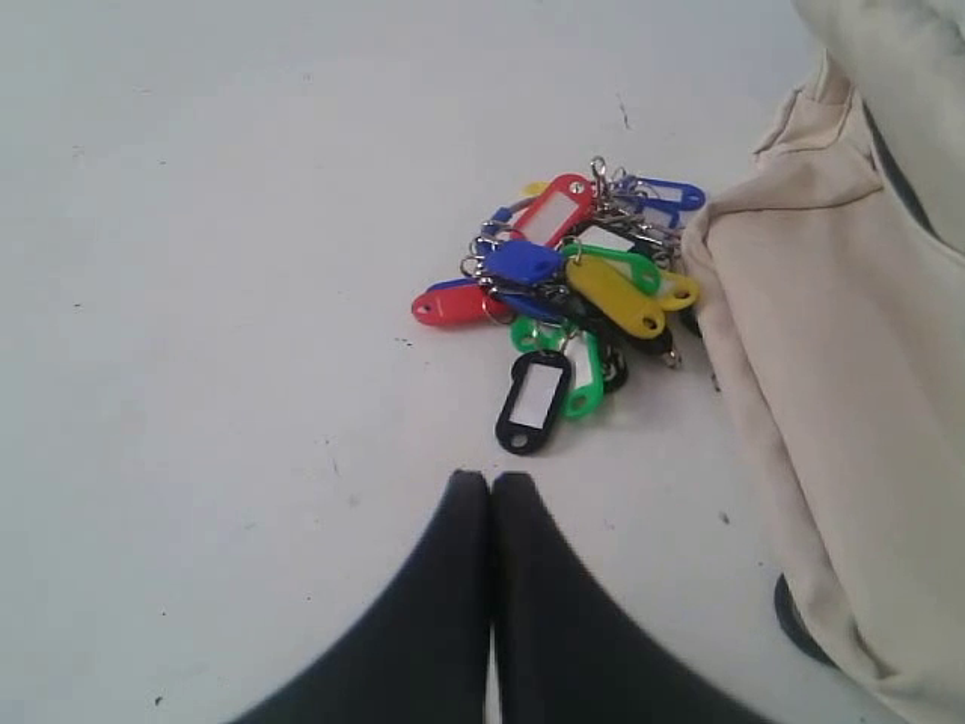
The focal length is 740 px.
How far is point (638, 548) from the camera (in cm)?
24.0
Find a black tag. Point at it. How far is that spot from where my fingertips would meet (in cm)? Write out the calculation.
Where the fingertips would meet: at (490, 526), depth ≈ 12.0 cm
Black tag: at (540, 373), depth ≈ 28.3 cm
Forward = object depth - fingertip depth = 28.3 - 12.0 = 16.3 cm
Right of the fingertips ≈ 2.1 cm
Down from the fingertips ≈ -1.5 cm
Straight-line distance = √(forward² + right² + down²) = √(16.3² + 2.1² + (-1.5)²) = 16.5 cm
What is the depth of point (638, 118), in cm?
44.5
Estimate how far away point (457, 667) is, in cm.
6.7
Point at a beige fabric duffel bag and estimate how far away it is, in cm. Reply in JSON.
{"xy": [830, 260], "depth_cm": 29.7}
